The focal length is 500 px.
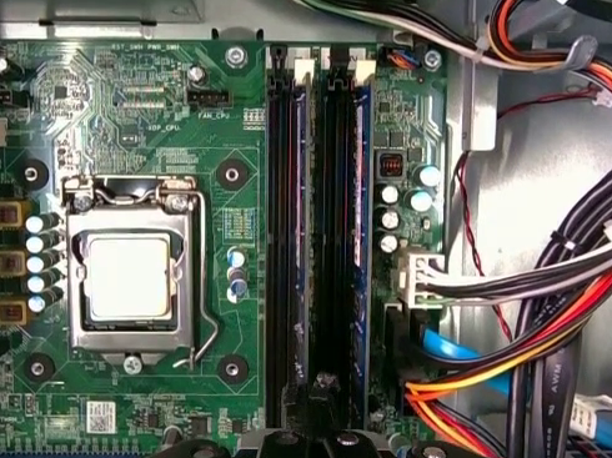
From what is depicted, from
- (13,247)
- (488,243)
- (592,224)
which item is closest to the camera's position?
(592,224)

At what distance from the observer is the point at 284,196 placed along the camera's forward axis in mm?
184

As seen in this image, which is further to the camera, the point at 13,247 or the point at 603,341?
the point at 603,341

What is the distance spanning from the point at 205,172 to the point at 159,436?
0.106 m

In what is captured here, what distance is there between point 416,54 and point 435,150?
0.036m

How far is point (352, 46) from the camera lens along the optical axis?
0.605ft

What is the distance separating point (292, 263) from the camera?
0.608ft

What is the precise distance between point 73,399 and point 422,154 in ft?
0.543

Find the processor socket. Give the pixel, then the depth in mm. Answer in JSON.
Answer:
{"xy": [126, 278], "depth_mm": 181}

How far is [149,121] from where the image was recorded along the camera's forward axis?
0.181 m

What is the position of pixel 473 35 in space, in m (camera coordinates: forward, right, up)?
(0.193, 0.065, 0.075)

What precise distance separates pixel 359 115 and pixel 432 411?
0.101 meters

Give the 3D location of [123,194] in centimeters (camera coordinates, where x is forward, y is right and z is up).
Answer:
(18.0, -6.8, 1.3)

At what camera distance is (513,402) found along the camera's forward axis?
0.506 feet

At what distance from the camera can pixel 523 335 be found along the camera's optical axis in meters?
0.150

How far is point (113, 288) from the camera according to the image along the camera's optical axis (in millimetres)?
181

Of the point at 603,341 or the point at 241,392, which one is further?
the point at 603,341

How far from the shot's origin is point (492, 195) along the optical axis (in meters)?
0.210
